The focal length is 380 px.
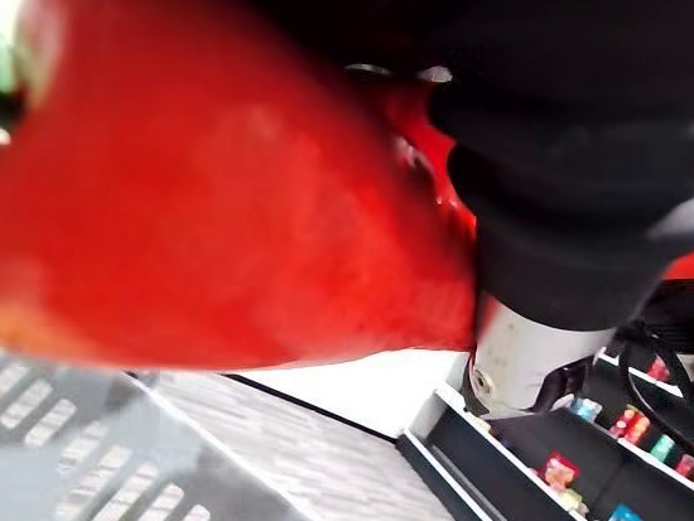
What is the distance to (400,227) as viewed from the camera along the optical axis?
9.0 centimetres

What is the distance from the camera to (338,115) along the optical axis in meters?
0.073

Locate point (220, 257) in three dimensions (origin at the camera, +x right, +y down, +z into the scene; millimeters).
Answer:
(-22, 0, 69)

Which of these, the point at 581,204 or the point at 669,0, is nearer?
the point at 669,0

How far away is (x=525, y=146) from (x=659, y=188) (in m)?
0.022

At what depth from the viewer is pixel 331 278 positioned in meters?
0.083

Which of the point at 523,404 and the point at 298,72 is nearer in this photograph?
the point at 298,72

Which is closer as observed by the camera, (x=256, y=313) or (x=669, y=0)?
(x=669, y=0)

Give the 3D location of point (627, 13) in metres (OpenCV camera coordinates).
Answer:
(0.033, -0.029, 0.044)

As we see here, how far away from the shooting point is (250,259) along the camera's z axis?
72 millimetres

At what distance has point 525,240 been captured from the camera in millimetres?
76

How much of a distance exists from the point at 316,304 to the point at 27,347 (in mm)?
49

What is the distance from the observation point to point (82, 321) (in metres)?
0.066

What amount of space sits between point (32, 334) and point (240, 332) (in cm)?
3.2

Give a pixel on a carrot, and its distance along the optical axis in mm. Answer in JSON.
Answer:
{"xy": [212, 191], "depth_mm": 65}

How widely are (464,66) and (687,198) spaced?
4.4cm

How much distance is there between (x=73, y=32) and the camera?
51mm

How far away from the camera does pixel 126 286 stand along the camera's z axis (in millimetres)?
65
